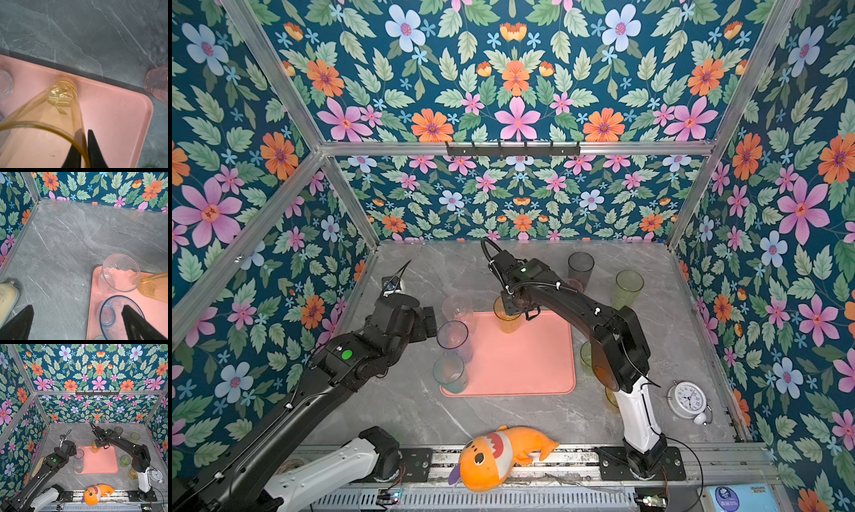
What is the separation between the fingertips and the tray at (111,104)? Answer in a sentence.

The tray at (111,104) sits 13.2 cm from the gripper's fingertips.

